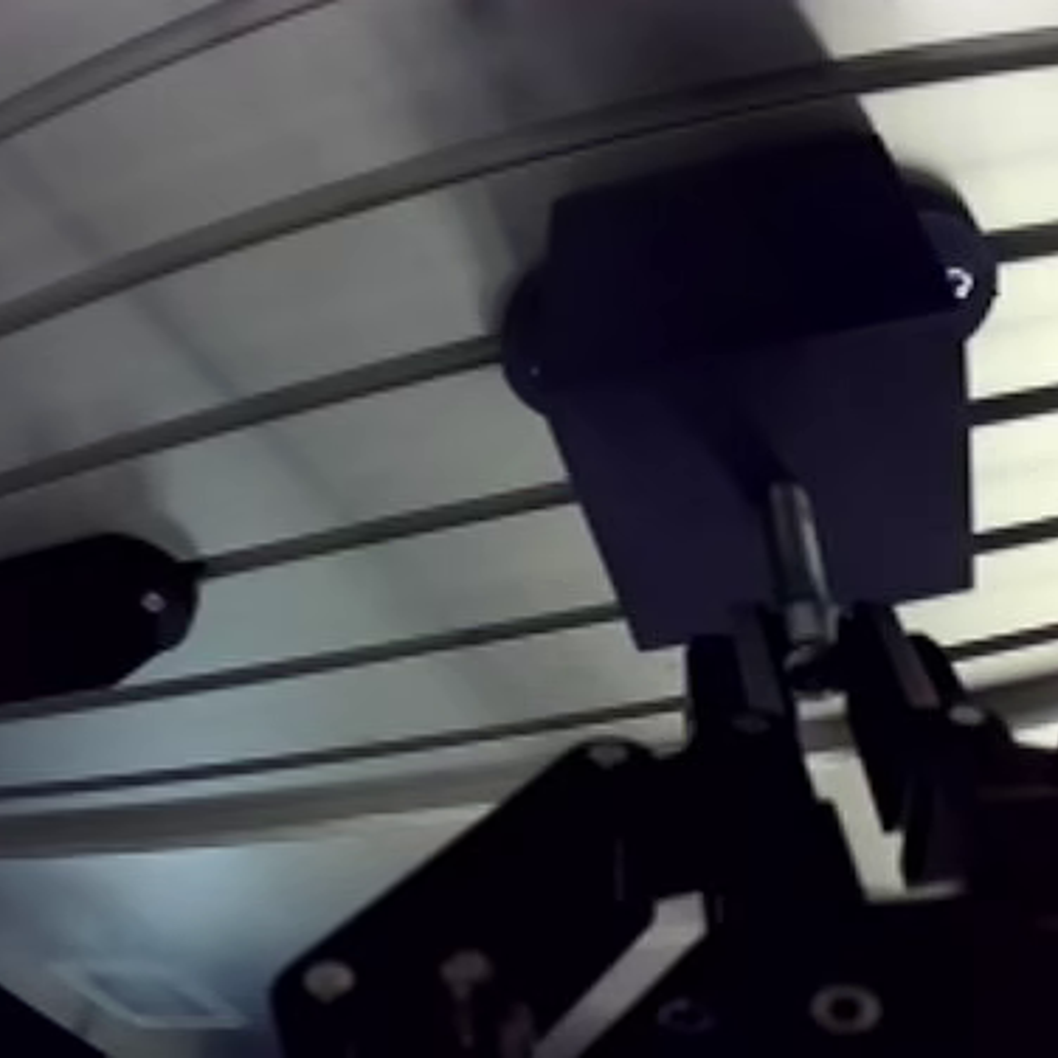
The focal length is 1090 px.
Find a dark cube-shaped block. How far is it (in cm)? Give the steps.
Location: (755, 367)
Endpoints: (549, 427), (966, 348)
Apparent span = √((966 − 549)² + (427 − 348)²) = 424 px
Actual span ≈ 7.5 cm
Depth = focal length × actual span / apparent span = 1090 × 7.5 / 424 = 19.3 cm
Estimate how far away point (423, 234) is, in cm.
24.1
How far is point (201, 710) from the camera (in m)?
0.366
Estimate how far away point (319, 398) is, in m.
0.277
